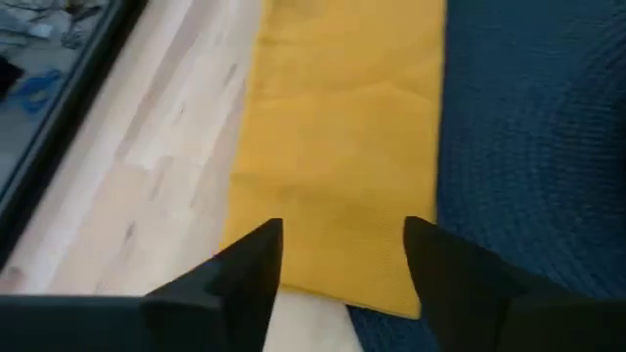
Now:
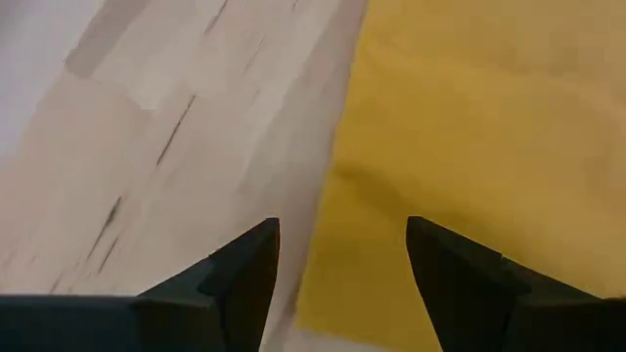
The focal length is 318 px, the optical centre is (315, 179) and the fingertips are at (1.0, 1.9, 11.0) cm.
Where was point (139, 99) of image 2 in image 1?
[144, 164]
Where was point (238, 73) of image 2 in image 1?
[190, 139]
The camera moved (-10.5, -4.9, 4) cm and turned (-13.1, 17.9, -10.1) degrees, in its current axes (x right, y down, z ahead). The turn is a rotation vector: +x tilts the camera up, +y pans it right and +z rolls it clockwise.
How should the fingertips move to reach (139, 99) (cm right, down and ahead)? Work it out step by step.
In image 1: (144, 164)
Lens distortion: small
With the camera's turn undone = (144, 164) rotated by (13.1, -17.9, 10.1) degrees = (-17, 22)
Disparity in x = -17 − 139 = -156 px
Pixels from centre = -17 − 315 = -332 px
Depth = (focal length × move right − pixels from centre × move ahead) / disparity = (318 × (-10.5) − (-332) × 4) / (-156) = (-3339 − (-1328)) / (-156) = -2011 / (-156) = 12.9 cm
Right of the camera = (x − centre x) × depth / focal length = (139 − 315) × 12.9 / 318 = -7.1 cm
Down from the camera = (y − centre y) × depth / focal length = (99 − 179) × 12.9 / 318 = -3.2 cm
From the fingertips = (right, down, depth) − fingertips = (-7.1, -3.2, 12.9) − (1.0, 1.9, 11.0) = (-8.1, -5.1, 1.9) cm
Is that point where the fingertips would close? no
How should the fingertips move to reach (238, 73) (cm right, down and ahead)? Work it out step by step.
In image 1: (190, 139)
Lens distortion: small
With the camera's turn undone = (190, 139) rotated by (13.1, -17.9, 10.1) degrees = (58, 5)
Disparity in x = 58 − 238 = -180 px
Pixels from centre = 58 − 315 = -257 px
Depth = (focal length × move right − pixels from centre × move ahead) / disparity = (318 × (-10.5) − (-257) × 4) / (-180) = (-3339 − (-1028)) / (-180) = -2311 / (-180) = 12.8 cm
Right of the camera = (x − centre x) × depth / focal length = (238 − 315) × 12.8 / 318 = -3.1 cm
Down from the camera = (y − centre y) × depth / focal length = (73 − 179) × 12.8 / 318 = -4.3 cm
From the fingertips = (right, down, depth) − fingertips = (-3.1, -4.3, 12.8) − (1.0, 1.9, 11.0) = (-4.1, -6.2, 1.8) cm
Is that point where the fingertips would close? no
